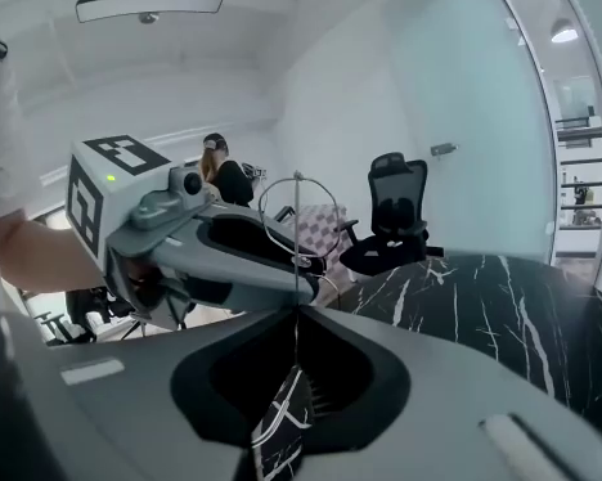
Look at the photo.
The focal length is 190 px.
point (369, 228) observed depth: 2.2 metres.
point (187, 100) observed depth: 2.0 metres.
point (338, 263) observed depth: 1.8 metres.
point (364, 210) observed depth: 2.1 metres.
